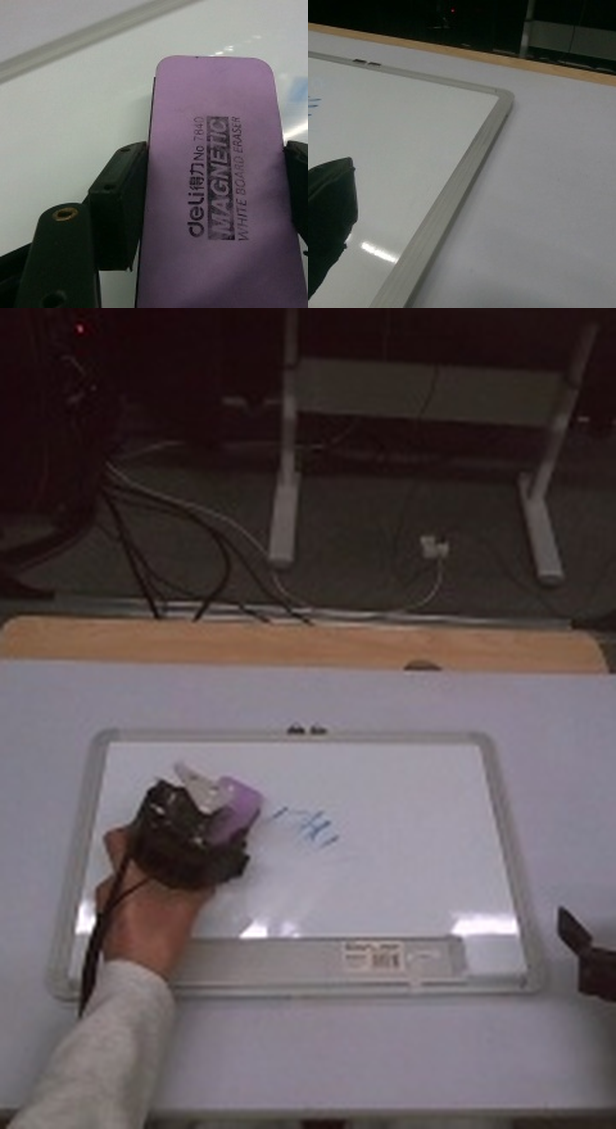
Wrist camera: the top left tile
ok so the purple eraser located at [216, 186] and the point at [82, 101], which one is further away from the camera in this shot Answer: the point at [82, 101]
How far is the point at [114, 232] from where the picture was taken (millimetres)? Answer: It's 72 mm away.
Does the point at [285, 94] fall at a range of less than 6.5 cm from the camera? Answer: nope
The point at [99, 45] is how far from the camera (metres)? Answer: The depth is 0.183 m.
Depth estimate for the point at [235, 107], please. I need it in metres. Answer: The camera is 0.096 m from the point at [235, 107].
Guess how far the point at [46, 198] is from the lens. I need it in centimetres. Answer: About 14.2 cm from the camera.
